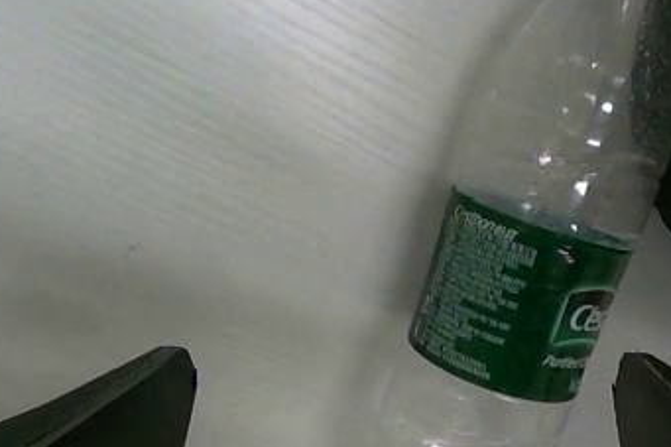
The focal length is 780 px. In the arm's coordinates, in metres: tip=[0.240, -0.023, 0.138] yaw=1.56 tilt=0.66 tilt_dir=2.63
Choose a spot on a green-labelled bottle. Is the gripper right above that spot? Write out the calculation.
Green-labelled bottle: at (534, 284)
Spot straight below the gripper: (281, 218)
Offset right in the image ≈ 0.066 m
Offset up in the image ≈ -0.012 m
Image right, in the arm's axes = (cos(yaw), sin(yaw)) = (cos(1.56), sin(1.56)) = (0.011, 1.000)
Image up, in the arm's axes = (-sin(yaw), cos(yaw)) = (-1.000, 0.011)
Move = offset right * image right + offset up * image up = 0.066 * (0.011, 1.000) + (-0.012) * (-1.000, 0.011) = (0.013, 0.066) m
New position = tip + move = (0.240, -0.023) + (0.013, 0.066) = (0.253, 0.043) m
Length of the move = sqrt(0.013^2 + 0.066^2) = 0.067 m
Lined up (within 0.02 m)? 0.067 >= 0.02, so no
